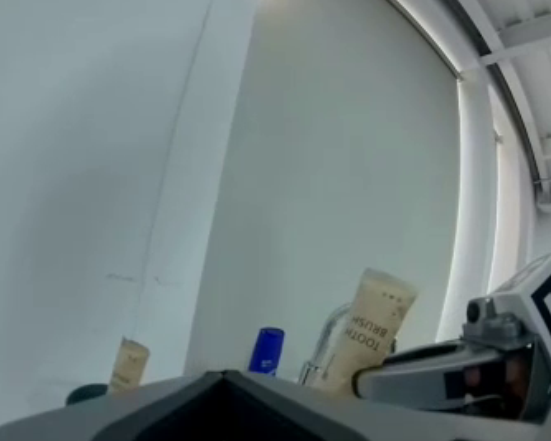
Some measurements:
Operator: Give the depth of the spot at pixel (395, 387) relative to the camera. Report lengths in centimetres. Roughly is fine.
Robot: About 15 centimetres.
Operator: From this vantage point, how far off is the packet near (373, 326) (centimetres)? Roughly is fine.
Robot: 18 centimetres, roughly.
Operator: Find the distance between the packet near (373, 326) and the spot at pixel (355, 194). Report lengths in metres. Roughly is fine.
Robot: About 0.69 metres apart.
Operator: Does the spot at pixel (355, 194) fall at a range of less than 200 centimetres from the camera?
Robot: Yes.
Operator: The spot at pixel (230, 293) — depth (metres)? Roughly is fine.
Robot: Roughly 0.57 metres from the viewpoint.
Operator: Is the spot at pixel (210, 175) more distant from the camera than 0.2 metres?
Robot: Yes.
